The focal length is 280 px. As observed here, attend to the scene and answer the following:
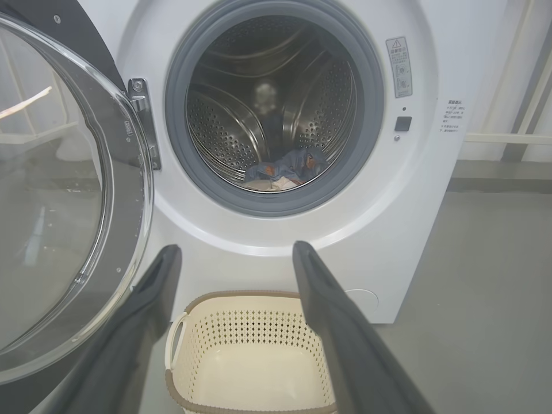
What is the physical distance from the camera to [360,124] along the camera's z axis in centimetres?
43.4

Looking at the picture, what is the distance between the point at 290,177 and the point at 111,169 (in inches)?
15.14

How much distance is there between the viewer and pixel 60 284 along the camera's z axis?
0.882ft

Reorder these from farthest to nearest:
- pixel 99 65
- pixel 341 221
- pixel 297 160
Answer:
pixel 297 160, pixel 341 221, pixel 99 65

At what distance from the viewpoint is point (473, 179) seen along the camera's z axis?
1.25 m

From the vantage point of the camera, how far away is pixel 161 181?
1.454 ft

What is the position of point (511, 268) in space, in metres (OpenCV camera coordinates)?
(0.656, 0.171, 0.835)

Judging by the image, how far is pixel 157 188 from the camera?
0.45 meters

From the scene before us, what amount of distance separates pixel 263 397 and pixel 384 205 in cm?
39.9

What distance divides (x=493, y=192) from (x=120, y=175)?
4.830 feet

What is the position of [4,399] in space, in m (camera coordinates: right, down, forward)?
(-0.234, 0.168, 0.209)

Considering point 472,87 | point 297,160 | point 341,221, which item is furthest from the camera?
point 297,160

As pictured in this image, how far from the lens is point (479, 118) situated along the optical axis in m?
1.24

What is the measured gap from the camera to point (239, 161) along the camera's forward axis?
70.6 centimetres

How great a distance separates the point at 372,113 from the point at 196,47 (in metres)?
0.27

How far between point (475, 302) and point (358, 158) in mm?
530

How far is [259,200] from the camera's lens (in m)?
0.50

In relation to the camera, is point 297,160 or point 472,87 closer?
point 472,87

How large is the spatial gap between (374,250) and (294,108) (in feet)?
1.29

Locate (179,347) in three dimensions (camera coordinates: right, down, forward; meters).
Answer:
(-0.158, 0.229, 0.445)

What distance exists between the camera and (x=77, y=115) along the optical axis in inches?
9.85

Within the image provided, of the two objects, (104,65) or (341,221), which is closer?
(104,65)
